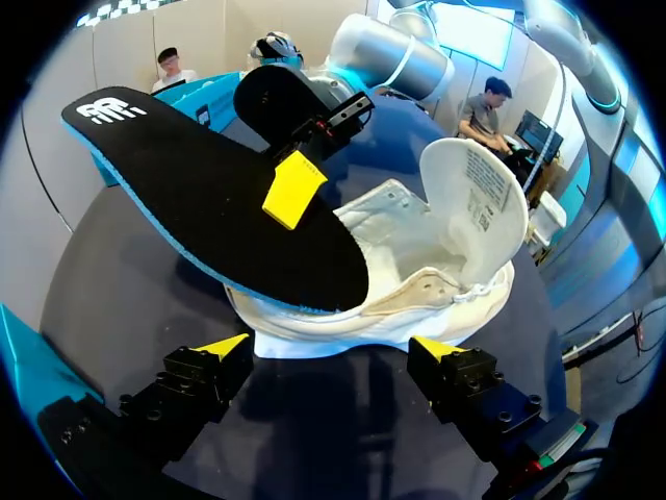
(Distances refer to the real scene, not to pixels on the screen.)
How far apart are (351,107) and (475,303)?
19.2 cm

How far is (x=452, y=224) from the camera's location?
0.14 metres

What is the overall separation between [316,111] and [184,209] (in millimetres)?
141

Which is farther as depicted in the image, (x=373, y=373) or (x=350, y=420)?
(x=373, y=373)

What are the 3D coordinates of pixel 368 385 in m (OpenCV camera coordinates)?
(0.034, 0.116, 0.170)

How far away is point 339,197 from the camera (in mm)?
310

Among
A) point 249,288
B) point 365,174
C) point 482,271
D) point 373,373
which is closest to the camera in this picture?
point 249,288

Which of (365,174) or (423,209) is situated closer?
(423,209)

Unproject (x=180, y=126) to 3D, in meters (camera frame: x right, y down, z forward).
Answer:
(-0.079, -0.067, 0.080)

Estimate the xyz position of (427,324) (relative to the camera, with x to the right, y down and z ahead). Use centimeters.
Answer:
(7.5, 5.4, 15.4)

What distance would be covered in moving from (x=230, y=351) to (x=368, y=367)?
14.1 cm

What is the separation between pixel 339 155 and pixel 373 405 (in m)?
0.39

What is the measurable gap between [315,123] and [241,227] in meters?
0.11

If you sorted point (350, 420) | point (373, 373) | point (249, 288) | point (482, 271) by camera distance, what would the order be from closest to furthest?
point (249, 288) < point (482, 271) < point (350, 420) < point (373, 373)

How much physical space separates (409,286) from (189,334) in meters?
0.21

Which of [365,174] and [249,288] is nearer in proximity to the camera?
[249,288]

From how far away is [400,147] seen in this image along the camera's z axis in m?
0.43

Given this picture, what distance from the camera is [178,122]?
3.15 inches

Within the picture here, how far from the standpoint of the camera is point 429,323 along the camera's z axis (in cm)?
15.5

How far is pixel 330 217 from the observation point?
145 mm

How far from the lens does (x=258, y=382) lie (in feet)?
0.54

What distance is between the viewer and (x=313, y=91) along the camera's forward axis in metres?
0.15

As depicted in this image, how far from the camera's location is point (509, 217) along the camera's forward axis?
0.08m
